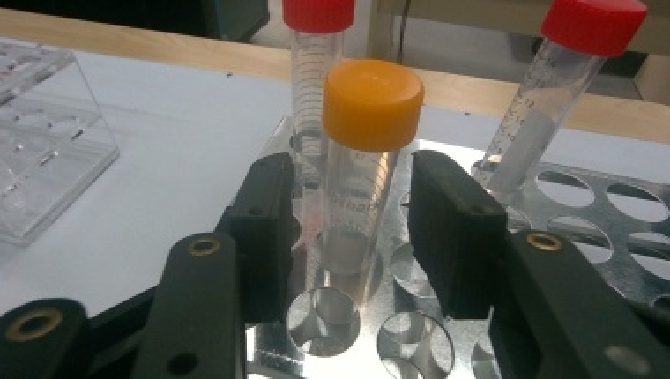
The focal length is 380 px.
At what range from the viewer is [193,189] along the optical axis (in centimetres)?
23.3

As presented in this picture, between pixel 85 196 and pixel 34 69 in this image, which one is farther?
pixel 85 196

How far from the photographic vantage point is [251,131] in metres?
0.276

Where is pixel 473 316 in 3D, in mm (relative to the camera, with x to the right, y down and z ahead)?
(28, 26, 79)

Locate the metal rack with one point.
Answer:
(584, 242)

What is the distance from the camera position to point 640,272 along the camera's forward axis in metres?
0.113

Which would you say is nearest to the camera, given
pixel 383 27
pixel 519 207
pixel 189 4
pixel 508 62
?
pixel 519 207

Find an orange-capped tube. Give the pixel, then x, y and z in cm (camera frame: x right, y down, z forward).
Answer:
(365, 180), at (0.7, -0.2, 8.7)

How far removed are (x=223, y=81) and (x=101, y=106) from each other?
9.6 centimetres

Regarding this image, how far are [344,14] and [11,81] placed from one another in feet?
0.572

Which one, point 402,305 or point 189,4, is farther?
point 189,4

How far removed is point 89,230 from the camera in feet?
0.680

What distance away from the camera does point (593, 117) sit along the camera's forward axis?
0.344 meters

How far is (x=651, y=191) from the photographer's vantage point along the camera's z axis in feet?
0.459

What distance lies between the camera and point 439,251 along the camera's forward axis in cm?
7.9

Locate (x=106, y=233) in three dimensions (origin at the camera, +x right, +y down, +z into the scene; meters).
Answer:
(-0.126, 0.024, 0.206)

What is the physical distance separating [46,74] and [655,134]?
0.439 metres

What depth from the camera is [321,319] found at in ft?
0.323

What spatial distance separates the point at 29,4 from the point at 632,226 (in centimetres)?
145.3
